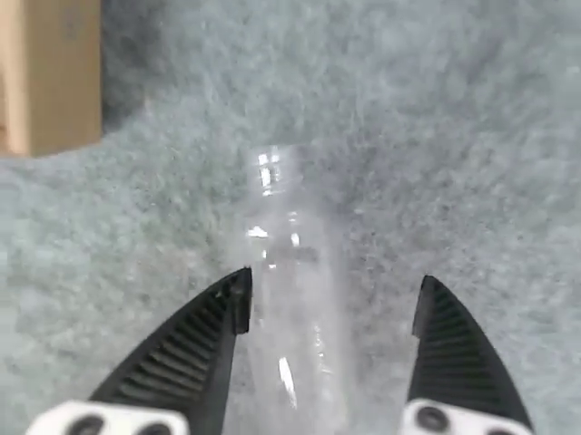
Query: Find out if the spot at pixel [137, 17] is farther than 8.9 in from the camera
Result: No.
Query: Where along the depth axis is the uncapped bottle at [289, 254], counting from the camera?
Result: 7 in.
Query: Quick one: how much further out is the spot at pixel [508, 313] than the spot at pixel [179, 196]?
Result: 1 in.
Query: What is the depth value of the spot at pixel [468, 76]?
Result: 6 in.
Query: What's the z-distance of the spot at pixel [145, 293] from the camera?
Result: 7 in.
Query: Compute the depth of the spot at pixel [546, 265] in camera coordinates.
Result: 7 in.
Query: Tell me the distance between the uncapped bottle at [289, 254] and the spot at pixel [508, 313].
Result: 4 in.
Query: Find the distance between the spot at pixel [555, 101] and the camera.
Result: 6 in.
